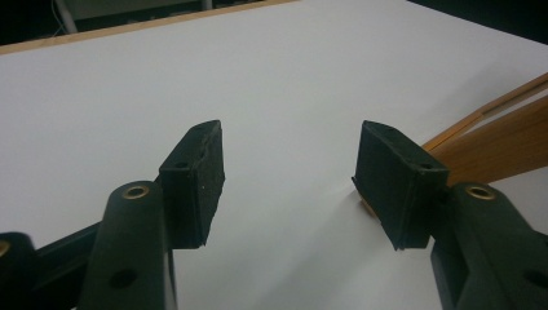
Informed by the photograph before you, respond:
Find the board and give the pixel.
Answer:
(496,151)

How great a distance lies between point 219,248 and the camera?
155 millimetres

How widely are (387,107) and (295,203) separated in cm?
15.8

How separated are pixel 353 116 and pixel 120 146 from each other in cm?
19.8

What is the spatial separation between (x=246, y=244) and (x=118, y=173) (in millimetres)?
101

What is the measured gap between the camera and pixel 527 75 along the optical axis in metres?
0.369

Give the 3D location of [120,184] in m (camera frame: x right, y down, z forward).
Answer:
(-0.100, 0.019, 0.182)

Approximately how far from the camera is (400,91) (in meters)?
0.305

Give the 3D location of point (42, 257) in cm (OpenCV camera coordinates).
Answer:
(-5.1, 2.2, 6.1)

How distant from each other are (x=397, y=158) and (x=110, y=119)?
0.225m

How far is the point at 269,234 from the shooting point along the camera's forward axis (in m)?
0.165

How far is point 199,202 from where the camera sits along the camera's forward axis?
79mm

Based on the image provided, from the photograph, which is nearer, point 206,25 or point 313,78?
point 313,78

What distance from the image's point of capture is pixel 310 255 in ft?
0.518

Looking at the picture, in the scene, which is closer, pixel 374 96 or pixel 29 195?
pixel 29 195

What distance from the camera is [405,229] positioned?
8.1 cm

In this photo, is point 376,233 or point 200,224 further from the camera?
point 376,233

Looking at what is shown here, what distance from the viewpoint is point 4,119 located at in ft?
0.711
